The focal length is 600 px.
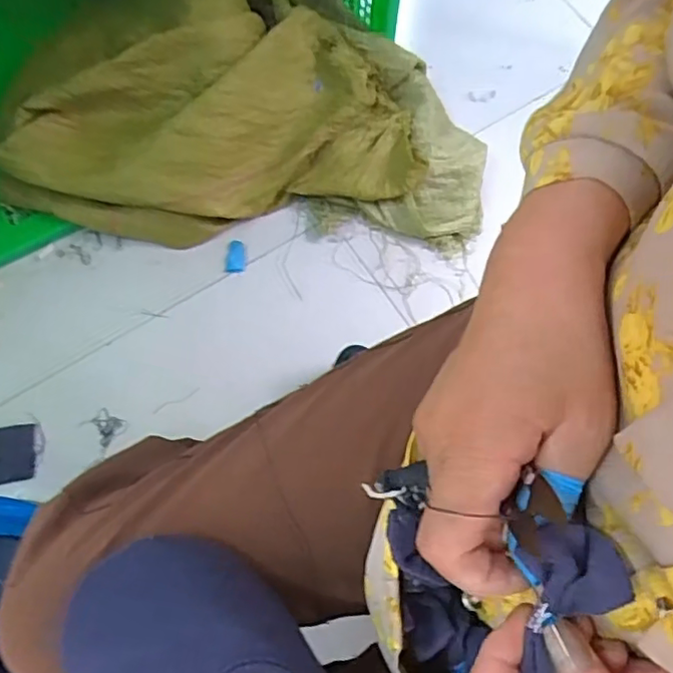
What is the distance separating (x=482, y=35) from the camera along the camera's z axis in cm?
115.1

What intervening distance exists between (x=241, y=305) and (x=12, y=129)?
0.383 m

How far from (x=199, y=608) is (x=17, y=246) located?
2.678 feet

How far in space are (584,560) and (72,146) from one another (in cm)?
86.8

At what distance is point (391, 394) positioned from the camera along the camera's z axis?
364mm

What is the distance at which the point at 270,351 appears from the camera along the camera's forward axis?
86.9 centimetres

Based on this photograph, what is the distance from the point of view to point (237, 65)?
0.849 metres

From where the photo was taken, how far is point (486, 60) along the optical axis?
43.97 inches

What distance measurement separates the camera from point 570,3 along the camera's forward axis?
116.0 cm

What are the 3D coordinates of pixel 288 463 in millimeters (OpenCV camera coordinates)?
(-27, 73, 342)

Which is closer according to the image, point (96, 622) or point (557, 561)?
point (557, 561)

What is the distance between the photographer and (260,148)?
2.954ft

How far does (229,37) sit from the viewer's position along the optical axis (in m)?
0.864

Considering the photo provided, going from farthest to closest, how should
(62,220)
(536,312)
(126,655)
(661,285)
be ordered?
(62,220) → (126,655) → (536,312) → (661,285)

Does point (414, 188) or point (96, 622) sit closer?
point (96, 622)

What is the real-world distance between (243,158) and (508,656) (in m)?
0.805

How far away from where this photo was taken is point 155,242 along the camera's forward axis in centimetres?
94.2

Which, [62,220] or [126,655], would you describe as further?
[62,220]

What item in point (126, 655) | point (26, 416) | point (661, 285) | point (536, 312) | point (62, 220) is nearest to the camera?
point (661, 285)

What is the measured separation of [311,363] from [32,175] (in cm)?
47.2

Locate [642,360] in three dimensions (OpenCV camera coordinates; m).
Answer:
(0.103, 0.008, 0.200)

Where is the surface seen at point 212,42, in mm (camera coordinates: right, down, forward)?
(-170, -401, 847)

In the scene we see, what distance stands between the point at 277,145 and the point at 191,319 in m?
0.287
